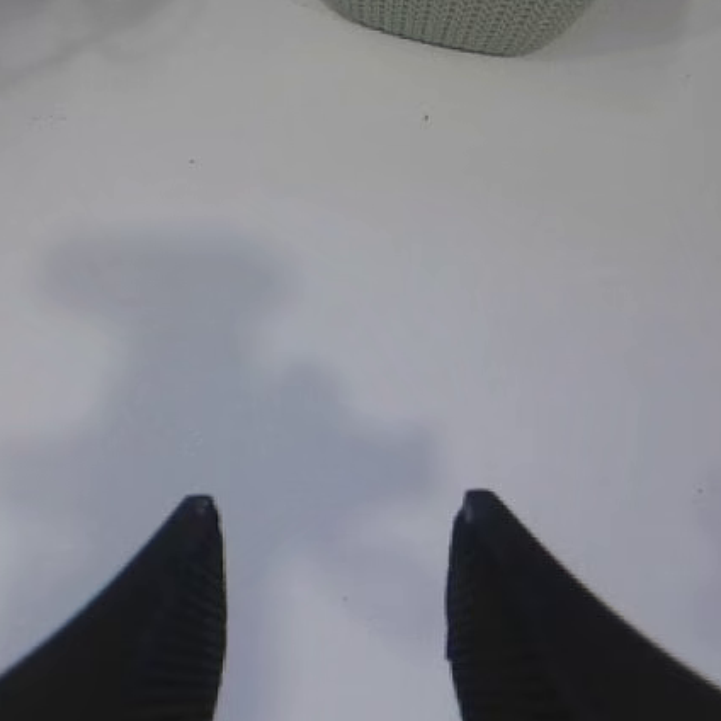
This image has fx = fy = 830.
Query: Find the offset of the basket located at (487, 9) from the fingertip point, expressed in the gripper frame.
a. right 72 mm, then up 54 mm, then forward 288 mm b. right 72 mm, then down 54 mm, then forward 288 mm c. left 72 mm, then up 54 mm, then forward 288 mm d. left 72 mm, then down 54 mm, then forward 288 mm
Result: a
